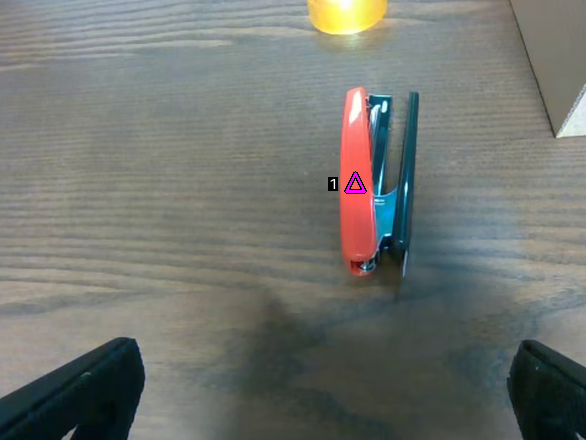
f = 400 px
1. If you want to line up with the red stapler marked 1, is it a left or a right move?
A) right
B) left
A) right
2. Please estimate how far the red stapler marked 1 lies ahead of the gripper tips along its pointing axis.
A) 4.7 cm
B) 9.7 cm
B) 9.7 cm
